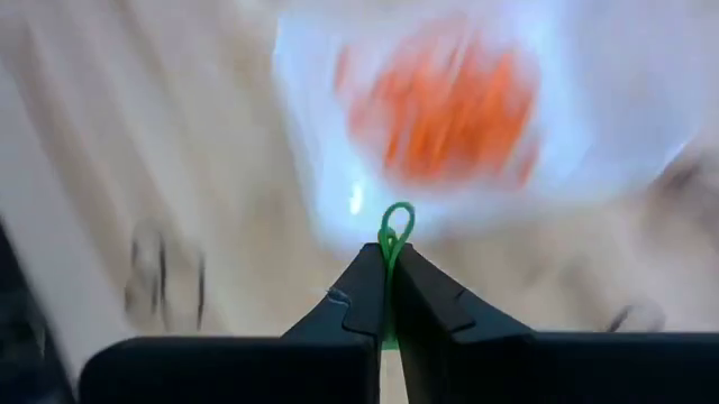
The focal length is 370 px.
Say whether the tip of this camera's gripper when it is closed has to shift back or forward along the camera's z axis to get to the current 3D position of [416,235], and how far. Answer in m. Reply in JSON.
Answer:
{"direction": "forward", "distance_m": 0.162}

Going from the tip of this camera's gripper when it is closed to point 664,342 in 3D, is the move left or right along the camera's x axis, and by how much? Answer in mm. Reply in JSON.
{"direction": "right", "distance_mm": 20}

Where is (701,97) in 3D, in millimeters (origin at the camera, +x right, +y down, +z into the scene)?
(237, -72, 250)

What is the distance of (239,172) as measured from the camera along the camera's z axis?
0.932ft

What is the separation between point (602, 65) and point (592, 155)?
0.064 m

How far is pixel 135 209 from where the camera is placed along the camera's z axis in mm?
293

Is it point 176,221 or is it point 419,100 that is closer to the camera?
point 419,100

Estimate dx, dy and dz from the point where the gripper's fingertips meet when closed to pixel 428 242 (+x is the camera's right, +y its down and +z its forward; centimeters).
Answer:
(4.2, 1.3, 16.1)

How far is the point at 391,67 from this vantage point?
0.265m

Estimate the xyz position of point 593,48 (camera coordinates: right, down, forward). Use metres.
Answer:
(0.167, -0.108, 0.256)

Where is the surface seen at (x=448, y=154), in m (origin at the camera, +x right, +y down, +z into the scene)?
(0.063, -0.032, 0.254)

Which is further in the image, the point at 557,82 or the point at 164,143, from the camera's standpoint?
the point at 164,143

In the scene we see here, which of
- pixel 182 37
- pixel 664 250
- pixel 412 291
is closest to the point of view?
pixel 412 291

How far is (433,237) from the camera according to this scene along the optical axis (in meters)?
0.270

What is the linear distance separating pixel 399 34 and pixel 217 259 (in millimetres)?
220

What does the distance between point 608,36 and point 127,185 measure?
380 mm

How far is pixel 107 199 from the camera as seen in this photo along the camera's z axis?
0.969 ft

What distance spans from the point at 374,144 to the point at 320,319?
8.47 inches

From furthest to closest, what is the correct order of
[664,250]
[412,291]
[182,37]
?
[182,37] > [664,250] > [412,291]

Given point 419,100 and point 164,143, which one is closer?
point 419,100

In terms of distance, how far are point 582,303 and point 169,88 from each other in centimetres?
35.3

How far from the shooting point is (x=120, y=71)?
0.294 meters

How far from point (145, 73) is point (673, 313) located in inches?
17.08

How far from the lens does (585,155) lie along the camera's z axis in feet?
0.841

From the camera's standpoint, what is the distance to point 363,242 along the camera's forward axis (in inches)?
10.83

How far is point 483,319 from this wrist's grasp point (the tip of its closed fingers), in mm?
47

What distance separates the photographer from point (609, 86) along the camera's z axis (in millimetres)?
256
